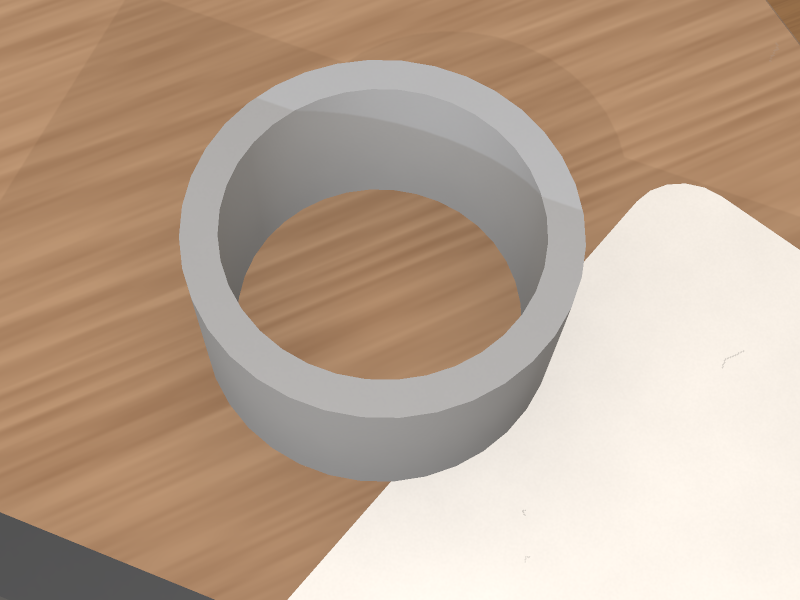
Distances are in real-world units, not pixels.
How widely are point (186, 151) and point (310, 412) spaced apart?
4.36 inches

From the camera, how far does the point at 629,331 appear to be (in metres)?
0.311

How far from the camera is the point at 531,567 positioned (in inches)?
11.14

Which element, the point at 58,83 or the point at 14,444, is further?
the point at 58,83

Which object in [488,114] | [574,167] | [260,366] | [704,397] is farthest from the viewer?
[574,167]

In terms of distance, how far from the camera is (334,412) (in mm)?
248

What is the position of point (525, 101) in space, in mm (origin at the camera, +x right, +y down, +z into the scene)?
(37, -58, 342)

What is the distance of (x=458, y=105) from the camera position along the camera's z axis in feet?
0.925

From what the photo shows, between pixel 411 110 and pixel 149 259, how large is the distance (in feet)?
0.274

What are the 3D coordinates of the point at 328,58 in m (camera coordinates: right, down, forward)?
(-0.021, -0.072, 0.346)

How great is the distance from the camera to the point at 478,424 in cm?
27.0

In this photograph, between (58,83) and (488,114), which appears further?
(58,83)

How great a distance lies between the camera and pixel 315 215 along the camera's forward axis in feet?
1.060

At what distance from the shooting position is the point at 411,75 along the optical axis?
0.936 feet

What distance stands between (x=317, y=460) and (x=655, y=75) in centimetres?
15.7

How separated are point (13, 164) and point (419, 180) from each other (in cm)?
11.5

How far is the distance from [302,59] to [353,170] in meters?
0.050

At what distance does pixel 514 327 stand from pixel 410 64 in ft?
0.243

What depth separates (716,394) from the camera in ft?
0.997

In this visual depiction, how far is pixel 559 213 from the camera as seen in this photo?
270 millimetres

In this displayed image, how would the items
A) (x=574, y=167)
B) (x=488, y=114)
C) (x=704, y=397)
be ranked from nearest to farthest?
(x=488, y=114), (x=704, y=397), (x=574, y=167)

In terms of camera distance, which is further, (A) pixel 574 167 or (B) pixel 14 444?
(A) pixel 574 167

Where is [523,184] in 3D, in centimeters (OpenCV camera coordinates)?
(3.0, -2.8, 28.3)
